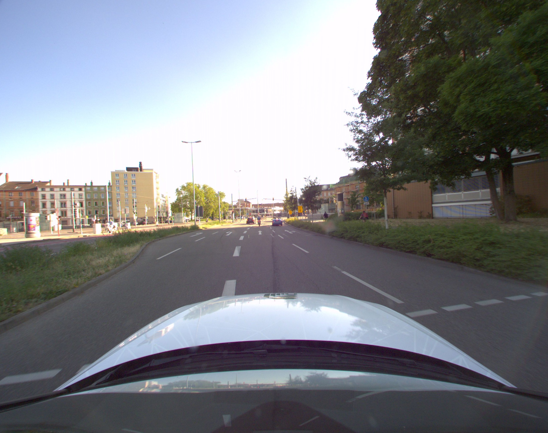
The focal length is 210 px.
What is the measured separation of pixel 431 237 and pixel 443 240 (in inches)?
11.1

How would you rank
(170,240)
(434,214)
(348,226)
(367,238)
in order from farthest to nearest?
(434,214) > (170,240) > (348,226) > (367,238)

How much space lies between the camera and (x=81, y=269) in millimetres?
5919

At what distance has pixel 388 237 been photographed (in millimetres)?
8719

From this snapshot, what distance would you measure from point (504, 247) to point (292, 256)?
5.75 meters

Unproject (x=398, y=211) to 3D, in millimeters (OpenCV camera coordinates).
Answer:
(16833, -573, 28638)

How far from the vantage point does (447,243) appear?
19.2 ft

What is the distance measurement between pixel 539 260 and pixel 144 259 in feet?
36.6

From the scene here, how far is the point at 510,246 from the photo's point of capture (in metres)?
4.64

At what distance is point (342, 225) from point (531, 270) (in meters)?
8.85

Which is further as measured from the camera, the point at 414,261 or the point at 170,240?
the point at 170,240

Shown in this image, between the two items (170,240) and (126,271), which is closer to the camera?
(126,271)

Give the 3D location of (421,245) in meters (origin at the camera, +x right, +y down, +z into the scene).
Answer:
(4.73, 0.98, 6.74)

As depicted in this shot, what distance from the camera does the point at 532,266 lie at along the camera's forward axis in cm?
414

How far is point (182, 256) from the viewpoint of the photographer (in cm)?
840

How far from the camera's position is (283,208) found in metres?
43.8

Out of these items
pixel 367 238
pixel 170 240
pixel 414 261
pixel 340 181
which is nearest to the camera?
pixel 414 261

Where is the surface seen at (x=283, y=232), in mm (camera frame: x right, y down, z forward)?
(558, 1637, 19990)

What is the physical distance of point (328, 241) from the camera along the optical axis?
476 inches

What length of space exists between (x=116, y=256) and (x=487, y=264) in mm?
11565

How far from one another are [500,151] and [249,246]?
15404 millimetres

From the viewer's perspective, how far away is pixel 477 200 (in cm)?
2130
